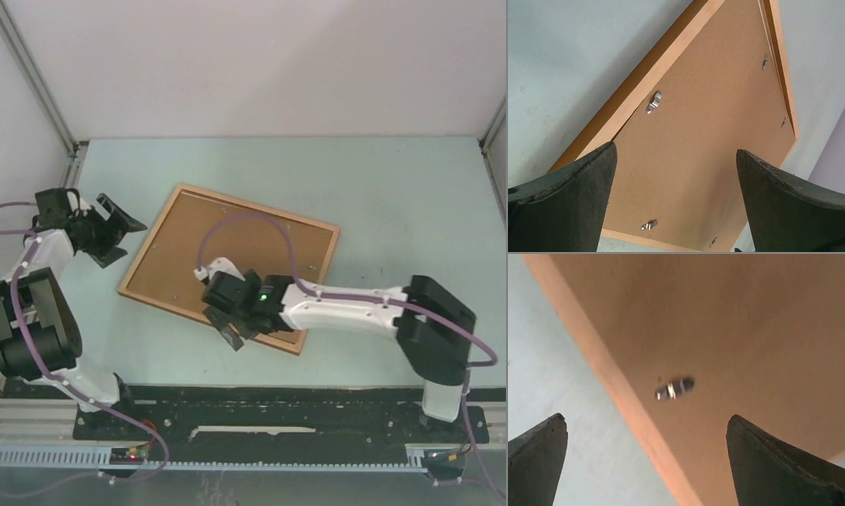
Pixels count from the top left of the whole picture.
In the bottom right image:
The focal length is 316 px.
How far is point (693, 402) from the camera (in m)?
0.189
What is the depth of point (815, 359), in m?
0.193
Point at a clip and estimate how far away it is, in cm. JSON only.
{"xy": [674, 387], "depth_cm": 18.4}
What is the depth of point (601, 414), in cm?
20.5
